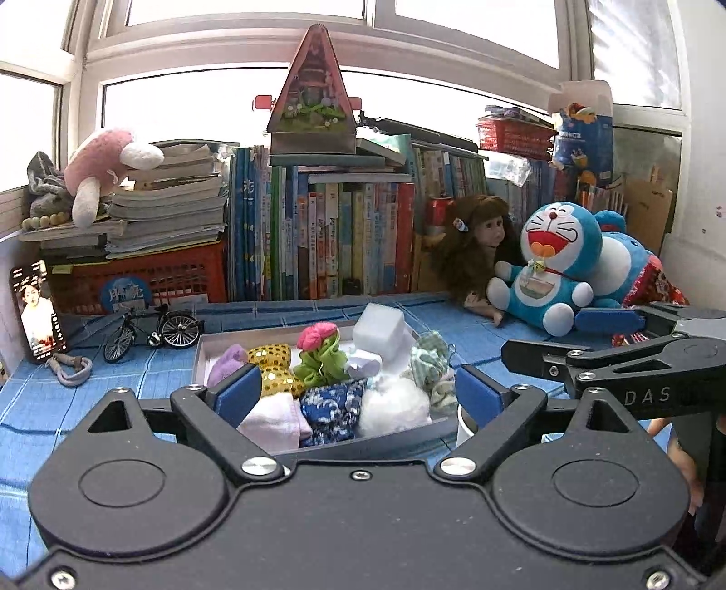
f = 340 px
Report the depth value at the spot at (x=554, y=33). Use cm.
Roughly 75cm
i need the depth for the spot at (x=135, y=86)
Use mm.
Roughly 560mm
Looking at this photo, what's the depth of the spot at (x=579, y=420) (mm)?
Roughly 70mm
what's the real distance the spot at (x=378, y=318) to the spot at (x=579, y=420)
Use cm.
Roughly 40cm
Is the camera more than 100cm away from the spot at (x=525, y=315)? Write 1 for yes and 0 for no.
0
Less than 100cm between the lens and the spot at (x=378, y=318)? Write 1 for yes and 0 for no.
1
